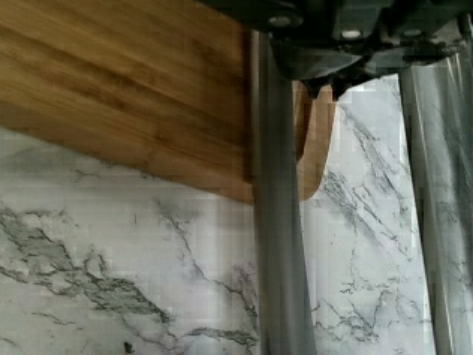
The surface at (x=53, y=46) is 0.018 m above the work surface.
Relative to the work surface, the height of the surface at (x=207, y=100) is 0.019 m.
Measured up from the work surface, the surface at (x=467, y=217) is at 0.017 m.
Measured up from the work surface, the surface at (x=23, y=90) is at 0.017 m.
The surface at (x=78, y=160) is 0.000 m above the work surface.
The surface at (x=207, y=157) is 0.018 m above the work surface.
